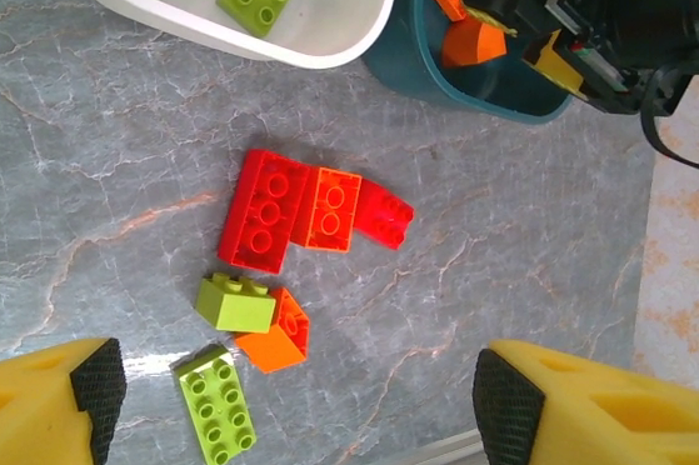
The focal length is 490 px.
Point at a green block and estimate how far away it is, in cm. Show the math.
Pixel: (234, 305)
Edges: (198, 296), (273, 314)
Apparent size = √((273 − 198)² + (314 − 296)²) = 77 px
Physical size ≈ 4.3 cm
Distance = focal length × physical size / apparent size = 490 × 4.3 / 77 = 27.4 cm
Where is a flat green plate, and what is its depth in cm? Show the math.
Pixel: (218, 408)
Edges: (198, 352), (234, 456)
Apparent size = √((234 − 198)² + (456 − 352)²) = 110 px
Physical size ≈ 6.5 cm
Distance = focal length × physical size / apparent size = 490 × 6.5 / 110 = 29.0 cm
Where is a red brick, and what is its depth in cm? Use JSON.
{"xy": [264, 206], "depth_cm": 27.4}
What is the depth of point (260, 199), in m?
0.27
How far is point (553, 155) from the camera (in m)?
0.45
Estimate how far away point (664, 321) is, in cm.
55.9
